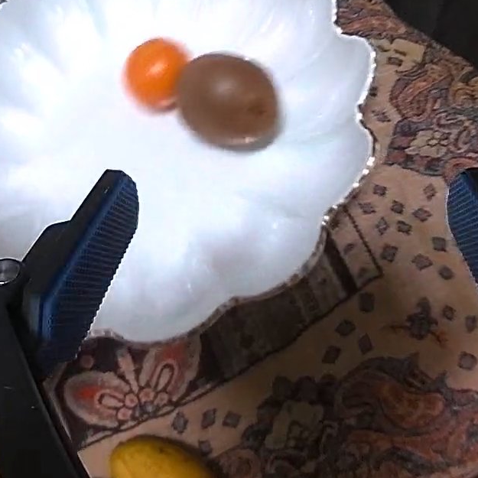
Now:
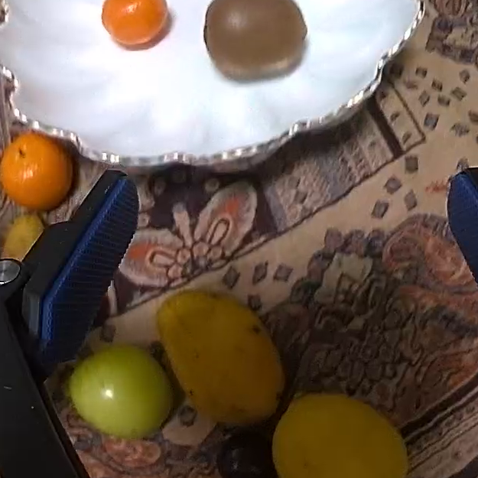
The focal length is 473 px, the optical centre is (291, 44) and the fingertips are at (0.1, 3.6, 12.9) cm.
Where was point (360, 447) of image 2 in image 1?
out of view
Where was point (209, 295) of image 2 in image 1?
[159, 438]
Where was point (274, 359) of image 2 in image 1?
out of view
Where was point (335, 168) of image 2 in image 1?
[283, 309]
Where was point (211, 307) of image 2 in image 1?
[162, 446]
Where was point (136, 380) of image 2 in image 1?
out of view
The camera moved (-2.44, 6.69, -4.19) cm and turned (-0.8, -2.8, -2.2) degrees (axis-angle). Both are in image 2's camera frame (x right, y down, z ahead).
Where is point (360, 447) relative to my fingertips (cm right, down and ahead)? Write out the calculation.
In image 1: out of view, so can't triangulate
Depth by eye ≈ 13.2 cm
Right of the camera ≈ 2.7 cm
Down from the camera ≈ 15.7 cm
Offset = (right, down, depth) - fingertips = (2.7, 15.7, 13.2) - (0.1, 3.6, 12.9) = (2.6, 12.1, 0.3) cm
Between the fingers? no
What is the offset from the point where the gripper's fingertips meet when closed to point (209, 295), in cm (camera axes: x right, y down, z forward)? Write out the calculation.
In image 1: (159, 438)
Lens distortion: too large to triangulate
Depth by eye ≈ 20.0 cm
Right of the camera ≈ -3.9 cm
Down from the camera ≈ 12.0 cm
Offset = (right, down, depth) - fingertips = (-3.9, 12.0, 20.0) - (0.1, 3.6, 12.9) = (-4.0, 8.4, 7.1) cm
Between the fingers? no
